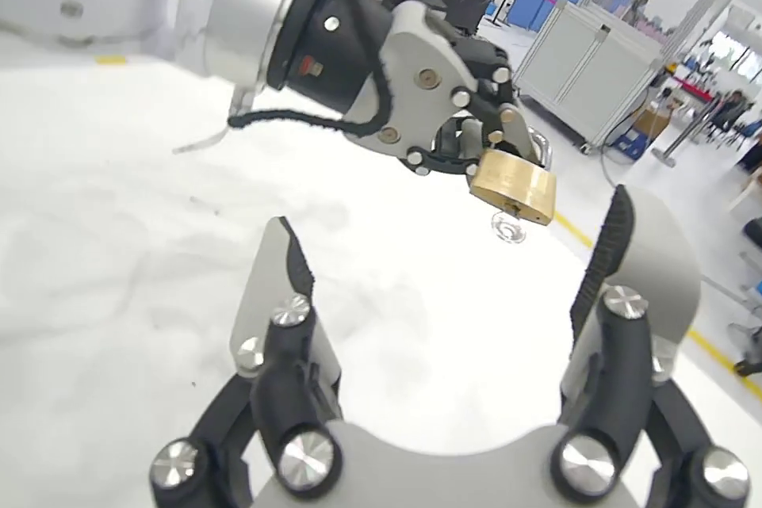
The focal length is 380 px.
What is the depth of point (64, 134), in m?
0.29
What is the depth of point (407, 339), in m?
0.30
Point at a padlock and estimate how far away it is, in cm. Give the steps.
Location: (516, 187)
Opposite edges: (476, 168), (554, 204)
Span in pixels = sqrt((554 - 476)^2 + (204 - 168)^2) = 86 px
Physical span ≈ 4.5 cm
Distance = focal length * physical span / span in pixels = 380 * 4.5 / 86 = 19.9 cm
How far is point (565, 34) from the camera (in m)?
3.00
